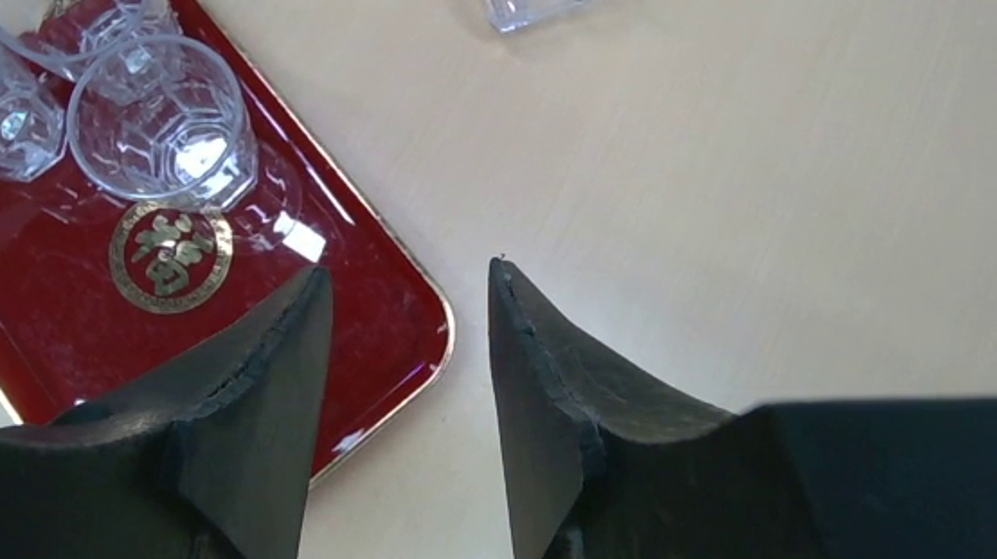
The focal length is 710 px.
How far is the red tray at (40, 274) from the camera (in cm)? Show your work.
True span: about 16.8 cm
Edge pixels: (1, 398), (315, 140)
Apparent span = sqrt((315 - 1)^2 + (398 - 140)^2) = 406 px
Distance = focal length * true span / apparent span = 710 * 16.8 / 406 = 29.4 cm
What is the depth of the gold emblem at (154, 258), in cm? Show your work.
True span: about 5.4 cm
Edge pixels: (110, 258), (231, 258)
Apparent span = 231 - 110 = 121 px
Distance = focal length * true span / apparent span = 710 * 5.4 / 121 = 31.7 cm
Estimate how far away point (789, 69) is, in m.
0.347
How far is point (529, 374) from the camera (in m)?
0.087
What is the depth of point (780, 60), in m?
0.348
